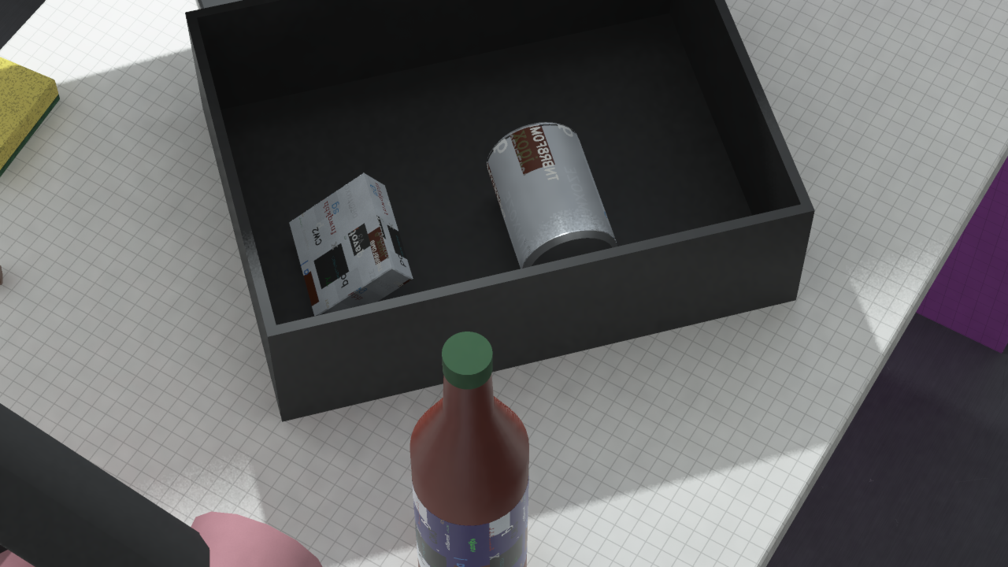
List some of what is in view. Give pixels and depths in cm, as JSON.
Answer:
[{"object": "box", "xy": [350, 247], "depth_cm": 165.0}]

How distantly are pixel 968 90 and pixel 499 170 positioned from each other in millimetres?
405

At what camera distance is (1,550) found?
1397 mm

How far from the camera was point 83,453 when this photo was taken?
1.613 metres

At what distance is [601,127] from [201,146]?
0.319m

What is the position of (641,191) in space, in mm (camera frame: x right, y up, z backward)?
(108, 72, -1736)

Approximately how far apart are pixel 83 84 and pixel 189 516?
0.407 metres

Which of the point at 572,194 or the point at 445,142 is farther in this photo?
the point at 445,142

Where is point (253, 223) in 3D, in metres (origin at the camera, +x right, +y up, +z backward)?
(-0.194, 0.047, -1.720)

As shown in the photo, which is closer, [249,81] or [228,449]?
[228,449]

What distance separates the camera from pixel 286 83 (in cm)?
177.4

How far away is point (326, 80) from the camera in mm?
1786

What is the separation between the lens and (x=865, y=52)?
181.6 centimetres

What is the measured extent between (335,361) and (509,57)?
356 mm

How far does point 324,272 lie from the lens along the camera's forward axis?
1657 millimetres

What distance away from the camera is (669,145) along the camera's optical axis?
176.1 cm

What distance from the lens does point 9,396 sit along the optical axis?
5.377 ft

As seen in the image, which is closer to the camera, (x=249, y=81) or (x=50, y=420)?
(x=50, y=420)
